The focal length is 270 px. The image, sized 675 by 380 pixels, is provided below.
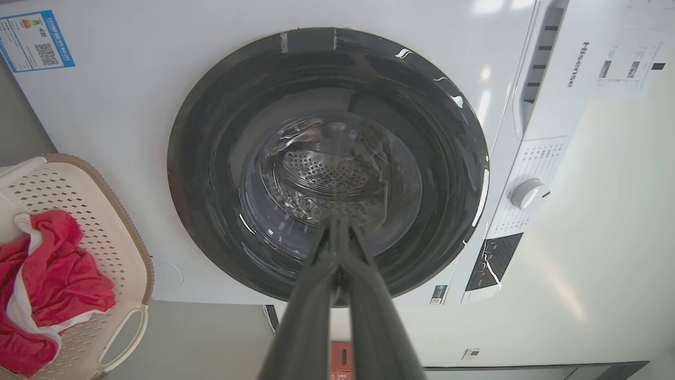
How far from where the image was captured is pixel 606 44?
13.45 inches

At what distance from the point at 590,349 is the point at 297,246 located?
1.160 metres

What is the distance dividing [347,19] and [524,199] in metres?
0.419

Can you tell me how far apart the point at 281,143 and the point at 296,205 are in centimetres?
14.2

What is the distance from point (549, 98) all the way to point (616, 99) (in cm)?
14.7

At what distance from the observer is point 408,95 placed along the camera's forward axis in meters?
0.369

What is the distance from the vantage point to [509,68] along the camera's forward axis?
0.357 meters

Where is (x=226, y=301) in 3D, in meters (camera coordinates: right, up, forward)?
(-0.271, -0.270, 0.657)

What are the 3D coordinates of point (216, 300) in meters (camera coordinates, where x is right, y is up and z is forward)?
(-0.293, -0.267, 0.656)

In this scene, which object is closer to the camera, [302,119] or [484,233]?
[302,119]

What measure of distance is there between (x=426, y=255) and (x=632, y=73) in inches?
16.87

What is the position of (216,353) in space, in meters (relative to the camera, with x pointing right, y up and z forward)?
(-0.440, -0.591, 0.977)

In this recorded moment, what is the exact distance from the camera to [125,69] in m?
0.370

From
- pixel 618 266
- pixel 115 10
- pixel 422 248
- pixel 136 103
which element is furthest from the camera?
pixel 618 266

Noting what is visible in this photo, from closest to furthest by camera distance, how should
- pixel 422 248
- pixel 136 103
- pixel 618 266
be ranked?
pixel 136 103 < pixel 422 248 < pixel 618 266

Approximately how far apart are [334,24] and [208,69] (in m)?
0.183

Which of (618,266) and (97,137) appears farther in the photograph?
(618,266)

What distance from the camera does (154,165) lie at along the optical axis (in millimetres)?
452

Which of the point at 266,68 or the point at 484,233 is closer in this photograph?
the point at 266,68

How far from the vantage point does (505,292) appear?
0.700 m

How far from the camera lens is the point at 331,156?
0.484 meters

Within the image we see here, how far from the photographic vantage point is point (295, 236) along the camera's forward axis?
56.2 cm

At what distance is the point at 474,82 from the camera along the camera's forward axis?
0.367 metres
